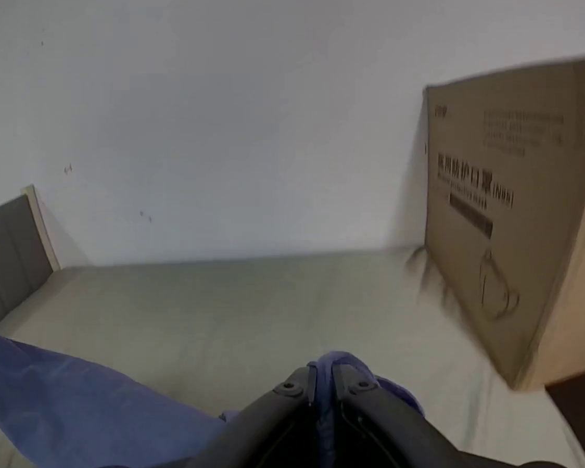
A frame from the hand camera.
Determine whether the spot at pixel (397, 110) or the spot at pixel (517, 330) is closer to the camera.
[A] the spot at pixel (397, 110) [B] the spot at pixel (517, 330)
[B] the spot at pixel (517, 330)
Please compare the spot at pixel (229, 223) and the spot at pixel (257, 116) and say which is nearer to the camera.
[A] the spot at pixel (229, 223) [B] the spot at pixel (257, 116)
[B] the spot at pixel (257, 116)
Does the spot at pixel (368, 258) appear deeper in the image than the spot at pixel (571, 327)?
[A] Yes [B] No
[A] Yes
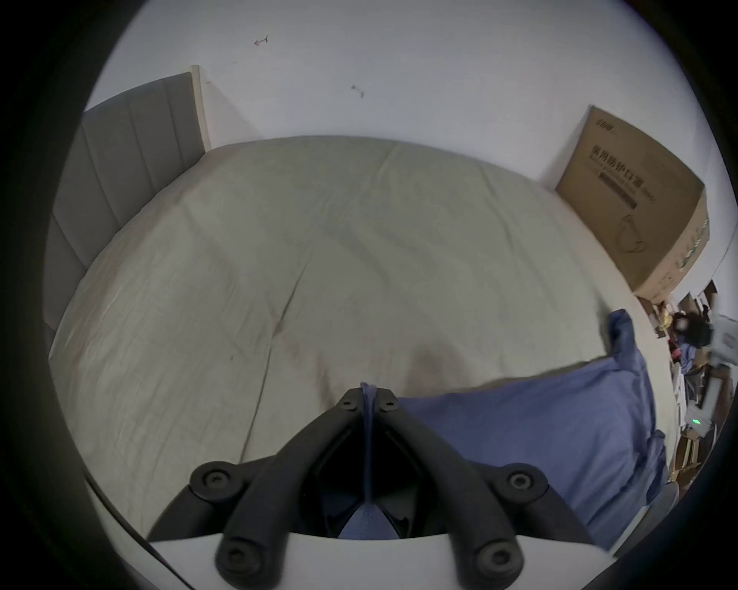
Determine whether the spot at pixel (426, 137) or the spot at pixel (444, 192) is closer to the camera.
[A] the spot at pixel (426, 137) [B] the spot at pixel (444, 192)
[B] the spot at pixel (444, 192)
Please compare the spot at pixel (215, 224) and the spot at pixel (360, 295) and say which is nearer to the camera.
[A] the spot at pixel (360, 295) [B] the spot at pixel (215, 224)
[A] the spot at pixel (360, 295)
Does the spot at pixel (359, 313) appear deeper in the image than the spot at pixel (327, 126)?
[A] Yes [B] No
[B] No
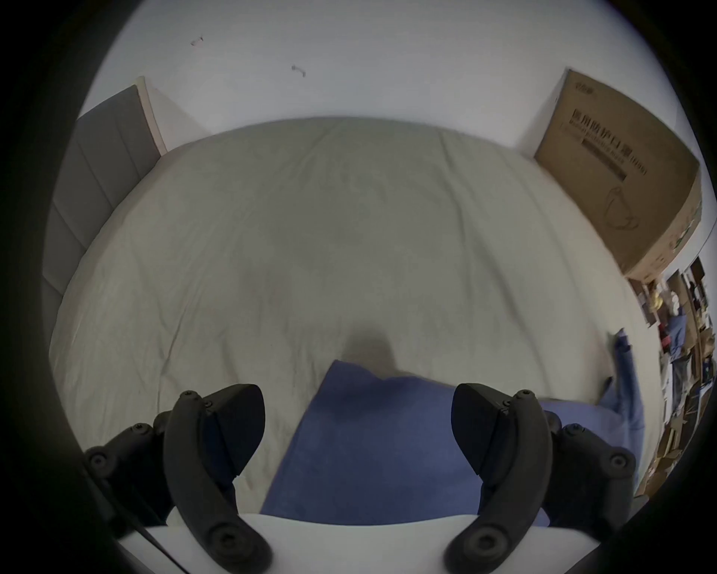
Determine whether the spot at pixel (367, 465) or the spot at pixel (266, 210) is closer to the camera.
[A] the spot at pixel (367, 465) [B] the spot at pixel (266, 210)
[A] the spot at pixel (367, 465)
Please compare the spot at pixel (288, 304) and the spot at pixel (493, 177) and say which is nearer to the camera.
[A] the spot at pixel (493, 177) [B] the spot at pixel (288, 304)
[B] the spot at pixel (288, 304)
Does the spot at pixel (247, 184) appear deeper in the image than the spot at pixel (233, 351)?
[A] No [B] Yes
[B] Yes
